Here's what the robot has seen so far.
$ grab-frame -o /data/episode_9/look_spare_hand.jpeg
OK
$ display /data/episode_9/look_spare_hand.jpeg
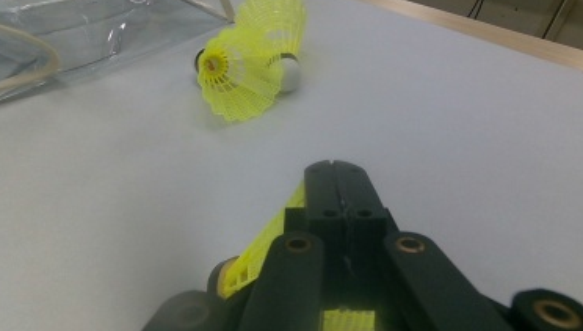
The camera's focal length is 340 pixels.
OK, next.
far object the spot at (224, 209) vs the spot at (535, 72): The spot at (535, 72).
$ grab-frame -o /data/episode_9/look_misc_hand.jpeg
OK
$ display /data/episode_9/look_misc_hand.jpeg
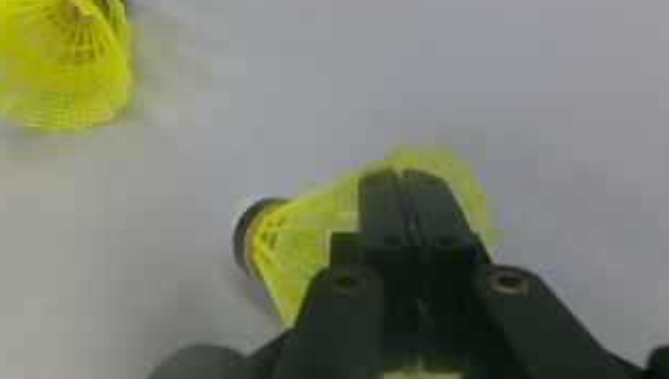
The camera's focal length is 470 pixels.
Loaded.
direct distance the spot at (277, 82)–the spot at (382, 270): 6 inches.
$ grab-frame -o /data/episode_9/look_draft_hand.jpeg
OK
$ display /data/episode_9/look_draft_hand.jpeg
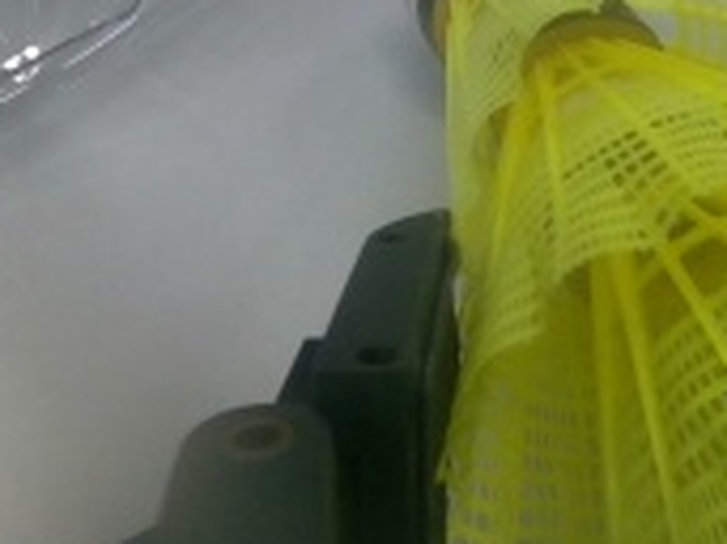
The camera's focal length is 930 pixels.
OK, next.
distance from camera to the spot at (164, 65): 7 inches.
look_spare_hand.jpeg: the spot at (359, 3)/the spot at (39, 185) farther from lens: The spot at (359, 3).
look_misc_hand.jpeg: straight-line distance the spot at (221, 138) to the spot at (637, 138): 7 inches.
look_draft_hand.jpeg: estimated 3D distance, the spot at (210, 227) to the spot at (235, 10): 2 inches.
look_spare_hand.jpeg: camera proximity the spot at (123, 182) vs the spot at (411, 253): The spot at (411, 253).
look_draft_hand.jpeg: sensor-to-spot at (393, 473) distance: 3 inches.
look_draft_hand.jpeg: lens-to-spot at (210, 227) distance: 6 inches.
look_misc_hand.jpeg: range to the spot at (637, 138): 7 inches.
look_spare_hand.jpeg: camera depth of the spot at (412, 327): 2 inches.
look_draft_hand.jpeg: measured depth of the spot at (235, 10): 7 inches.
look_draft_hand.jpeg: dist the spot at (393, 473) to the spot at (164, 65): 5 inches.
